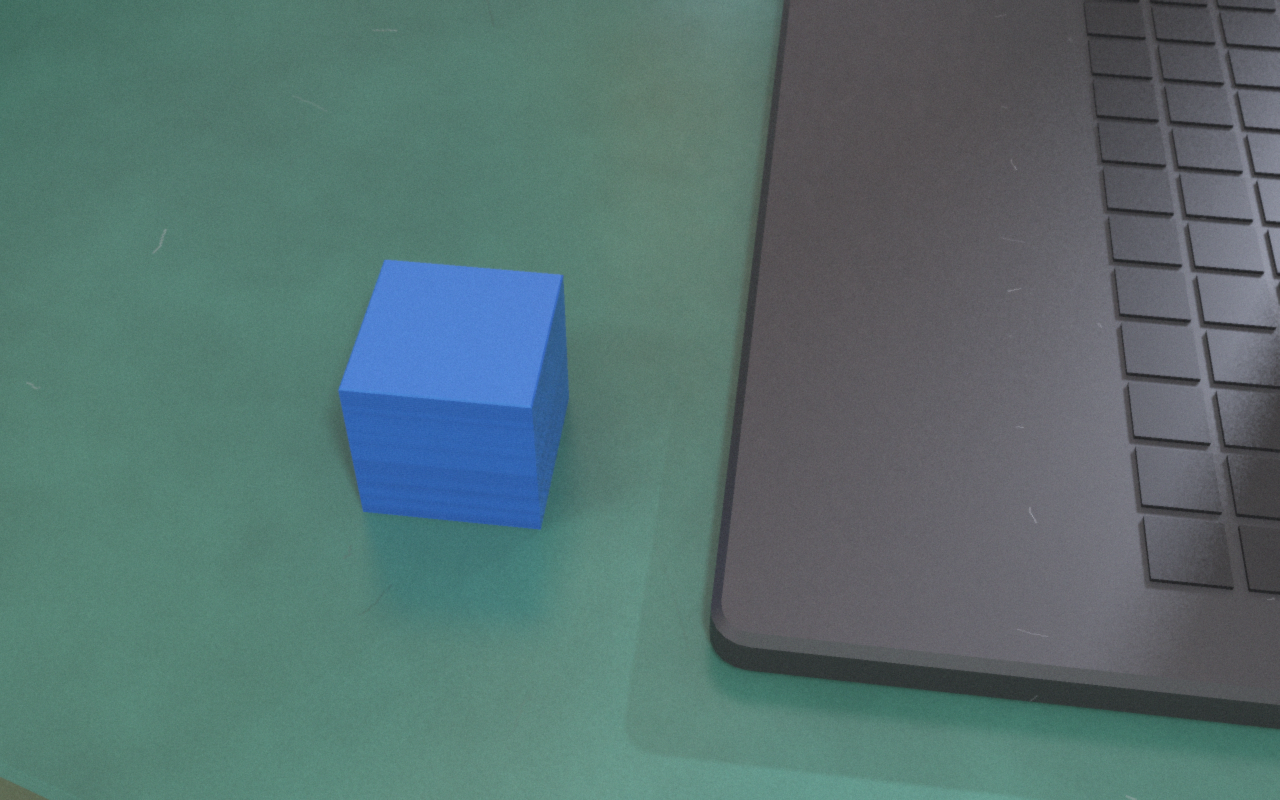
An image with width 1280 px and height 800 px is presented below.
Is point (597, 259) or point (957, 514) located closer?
point (957, 514)

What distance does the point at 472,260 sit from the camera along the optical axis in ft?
1.280

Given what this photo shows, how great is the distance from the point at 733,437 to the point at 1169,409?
0.311 ft

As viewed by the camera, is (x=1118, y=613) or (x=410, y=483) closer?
(x=1118, y=613)

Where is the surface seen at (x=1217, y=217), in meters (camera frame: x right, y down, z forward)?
(0.142, -0.045, 0.382)

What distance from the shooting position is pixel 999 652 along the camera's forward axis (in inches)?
11.68

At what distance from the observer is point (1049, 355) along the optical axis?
1.151ft

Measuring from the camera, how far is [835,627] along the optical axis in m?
0.301

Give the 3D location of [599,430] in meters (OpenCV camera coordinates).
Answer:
(-0.009, 0.007, 0.351)

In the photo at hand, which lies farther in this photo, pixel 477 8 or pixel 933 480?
pixel 477 8

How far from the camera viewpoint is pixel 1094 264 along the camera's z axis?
0.372 m

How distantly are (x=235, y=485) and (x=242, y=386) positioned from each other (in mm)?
30

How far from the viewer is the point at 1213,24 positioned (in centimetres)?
44.1

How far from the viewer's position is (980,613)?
30.3 centimetres

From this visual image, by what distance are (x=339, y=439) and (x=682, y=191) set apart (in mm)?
117

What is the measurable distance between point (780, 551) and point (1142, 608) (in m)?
0.071

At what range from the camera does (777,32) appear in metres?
0.459

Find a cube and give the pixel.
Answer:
(458, 393)
